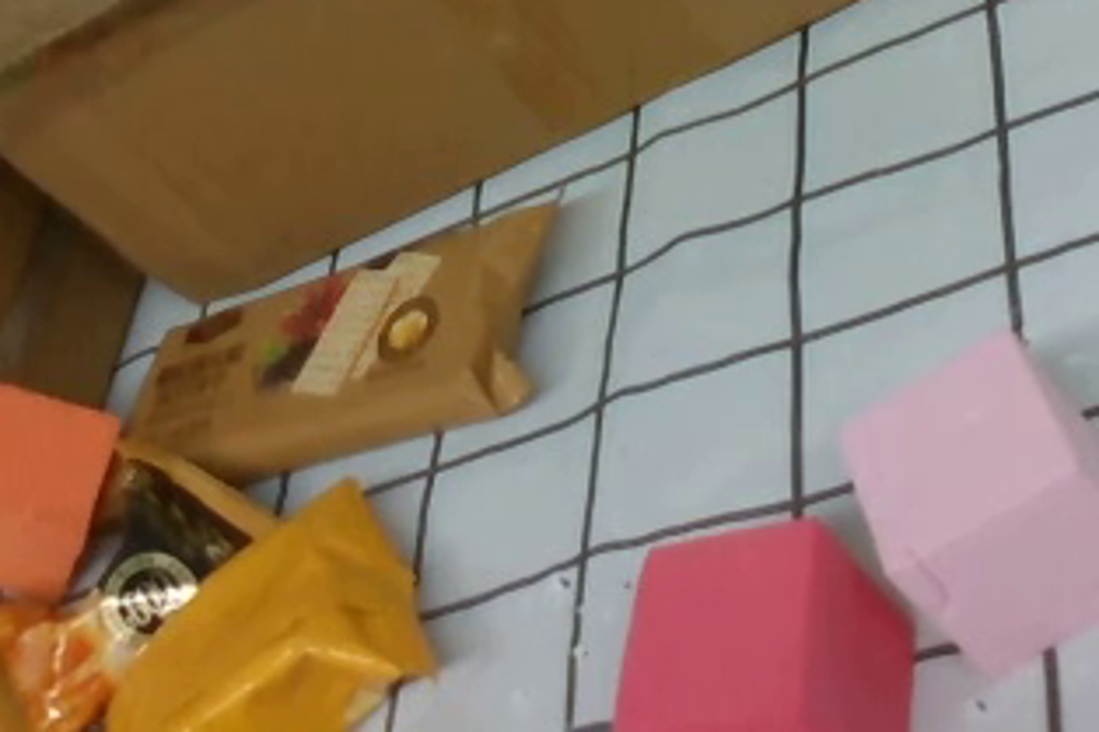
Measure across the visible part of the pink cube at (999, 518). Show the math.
Real size ≈ 4.8 cm
Edges: (917, 379), (1069, 636)
Size in pixels = sqrt((1069 - 917)^2 + (636 - 379)^2) = 299 px
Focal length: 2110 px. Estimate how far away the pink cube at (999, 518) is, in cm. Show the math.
Depth = focal length * real size / size in pixels = 2110 * 4.8 / 299 = 33.9 cm
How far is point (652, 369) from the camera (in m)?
0.462
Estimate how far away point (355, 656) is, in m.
0.422
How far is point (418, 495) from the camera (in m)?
0.482
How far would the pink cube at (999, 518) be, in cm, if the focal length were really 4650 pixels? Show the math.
Depth = focal length * real size / size in pixels = 4650 * 4.8 / 299 = 74.6 cm
